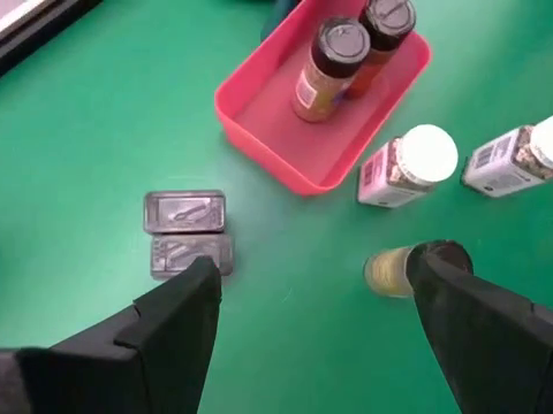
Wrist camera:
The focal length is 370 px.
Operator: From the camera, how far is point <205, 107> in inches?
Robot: 14.8 inches
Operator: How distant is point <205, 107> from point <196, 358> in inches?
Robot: 12.8 inches
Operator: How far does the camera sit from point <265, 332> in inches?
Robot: 13.4 inches
